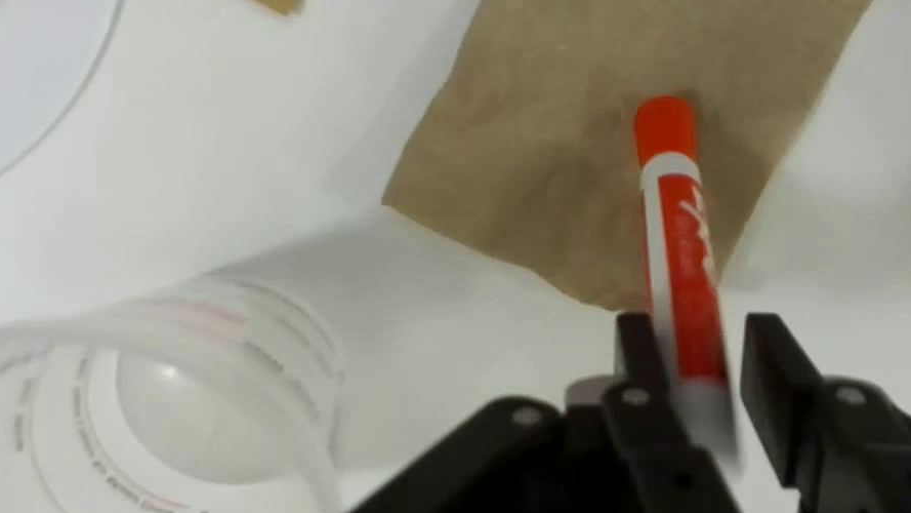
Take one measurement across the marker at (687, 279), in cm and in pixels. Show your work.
Physical size ≈ 1.5 cm
Edge pixels: (647, 285), (711, 277)
Size in the image = √((711 - 647)² + (285 - 277)²) = 64 px
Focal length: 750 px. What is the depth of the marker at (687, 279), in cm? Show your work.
Depth = focal length · physical size / size in the image = 750 · 1.5 / 64 = 17.6 cm
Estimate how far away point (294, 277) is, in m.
0.221
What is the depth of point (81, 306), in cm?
21.2
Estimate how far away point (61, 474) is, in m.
0.195
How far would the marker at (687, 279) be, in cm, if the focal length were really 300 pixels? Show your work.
Depth = focal length · physical size / size in the image = 300 · 1.5 / 64 = 7.0 cm
